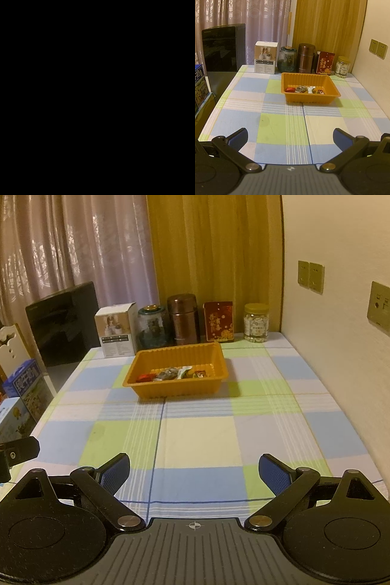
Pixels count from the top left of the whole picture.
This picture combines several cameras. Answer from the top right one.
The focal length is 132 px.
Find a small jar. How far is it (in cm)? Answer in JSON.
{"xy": [342, 66], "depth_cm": 85.2}
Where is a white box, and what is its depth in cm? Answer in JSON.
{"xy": [265, 60], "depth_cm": 76.6}
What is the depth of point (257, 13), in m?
1.39
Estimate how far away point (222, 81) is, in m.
1.05
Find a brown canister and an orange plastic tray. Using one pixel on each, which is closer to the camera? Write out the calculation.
Brown canister: pixel (306, 58), depth ≈ 80.8 cm
Orange plastic tray: pixel (334, 90), depth ≈ 62.4 cm
Compare the depths: 62.4 < 80.8
Closer to the camera: orange plastic tray
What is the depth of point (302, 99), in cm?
59.4
